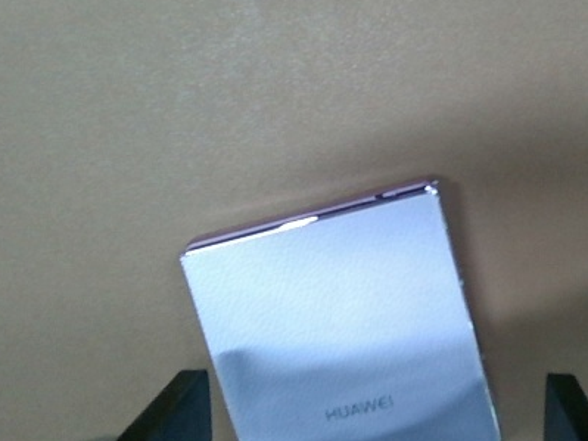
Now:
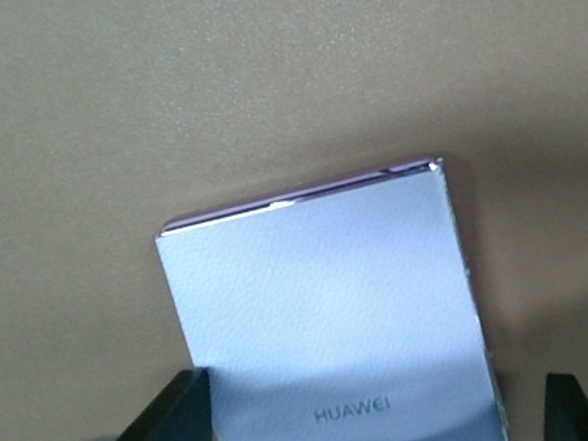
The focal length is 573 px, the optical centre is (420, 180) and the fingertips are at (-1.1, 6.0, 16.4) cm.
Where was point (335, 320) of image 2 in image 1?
[343, 327]
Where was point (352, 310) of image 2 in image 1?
[359, 319]
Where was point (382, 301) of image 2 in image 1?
[385, 310]
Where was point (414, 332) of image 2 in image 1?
[414, 338]
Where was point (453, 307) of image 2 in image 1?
[449, 315]
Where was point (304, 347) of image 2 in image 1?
[315, 352]
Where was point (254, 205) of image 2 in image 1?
[268, 226]
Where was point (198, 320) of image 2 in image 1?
[219, 330]
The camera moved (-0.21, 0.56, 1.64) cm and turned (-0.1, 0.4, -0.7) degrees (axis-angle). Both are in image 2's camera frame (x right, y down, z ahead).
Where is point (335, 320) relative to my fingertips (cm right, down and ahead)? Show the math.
Same point in image 1: (343, 327)
Lens distortion: small
Without the rotation = (343, 327) rotated by (0.1, -0.4, 0.7) degrees = (337, 325)
Disparity in y = 325 - 320 = 5 px, too small to triangulate
Depth by eye ~ 14.6 cm
Right of the camera = (x - centre x) * depth / focal length = (335 - 420) * 14.6 / 573 = -2.2 cm
Down from the camera = (y - centre y) * depth / focal length = (320 - 180) * 14.6 / 573 = 3.6 cm
From the fingertips = (right, down, depth) - fingertips = (-2.2, 3.6, 14.6) - (-1.1, 6.0, 16.4) = (-1.1, -2.4, -1.8) cm
Between the fingers? no
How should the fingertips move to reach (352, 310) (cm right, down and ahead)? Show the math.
Same point in image 1: (359, 319)
Lens distortion: small
Without the rotation = (359, 319) rotated by (0.1, -0.4, 0.7) degrees = (353, 317)
Disparity in y = 317 - 310 = 7 px, too small to triangulate
Depth by eye ~ 14.6 cm
Right of the camera = (x - centre x) * depth / focal length = (352 - 420) * 14.6 / 573 = -1.7 cm
Down from the camera = (y - centre y) * depth / focal length = (310 - 180) * 14.6 / 573 = 3.3 cm
From the fingertips = (right, down, depth) - fingertips = (-1.7, 3.3, 14.6) - (-1.1, 6.0, 16.4) = (-0.6, -2.7, -1.8) cm
Between the fingers? no
